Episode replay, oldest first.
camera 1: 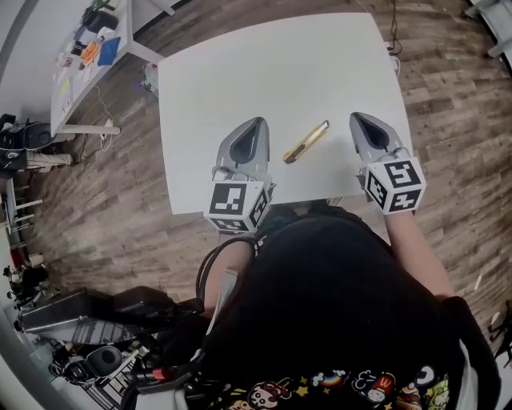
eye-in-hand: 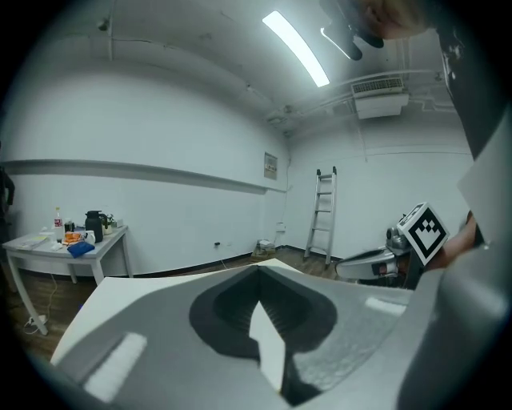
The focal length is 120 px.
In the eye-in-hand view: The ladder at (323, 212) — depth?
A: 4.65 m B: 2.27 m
B
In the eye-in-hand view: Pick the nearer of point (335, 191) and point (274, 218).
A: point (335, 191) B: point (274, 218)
A
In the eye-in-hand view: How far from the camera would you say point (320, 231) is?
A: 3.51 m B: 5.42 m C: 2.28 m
C
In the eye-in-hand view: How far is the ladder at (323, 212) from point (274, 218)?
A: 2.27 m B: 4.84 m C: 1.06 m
C
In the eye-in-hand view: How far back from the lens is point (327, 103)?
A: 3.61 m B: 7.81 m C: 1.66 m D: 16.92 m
C
